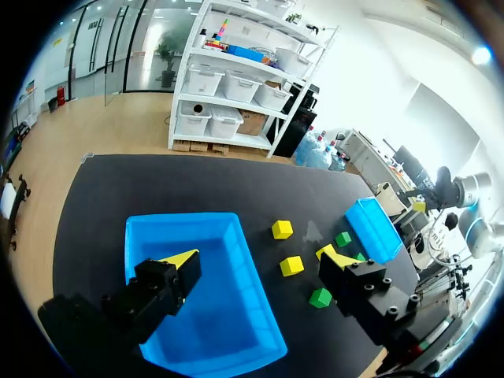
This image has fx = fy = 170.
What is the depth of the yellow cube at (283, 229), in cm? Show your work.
Physical size ~ 4.1 cm
Edges: (272, 229), (292, 229)
Size in the image = 292 - 272 = 20 px
Depth = focal length * physical size / size in the image = 170 * 4.1 / 20 = 34.8 cm
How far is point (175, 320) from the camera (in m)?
0.164
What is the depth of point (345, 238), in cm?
38.1
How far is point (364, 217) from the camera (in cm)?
43.3
